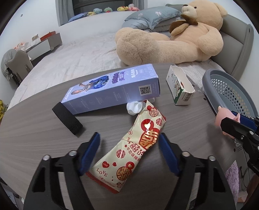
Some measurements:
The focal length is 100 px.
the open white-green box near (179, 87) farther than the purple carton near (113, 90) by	28 mm
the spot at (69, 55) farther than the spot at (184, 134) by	536 mm
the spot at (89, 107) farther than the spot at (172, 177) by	46 mm
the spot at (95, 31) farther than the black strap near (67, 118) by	1030 mm
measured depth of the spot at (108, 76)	137 mm
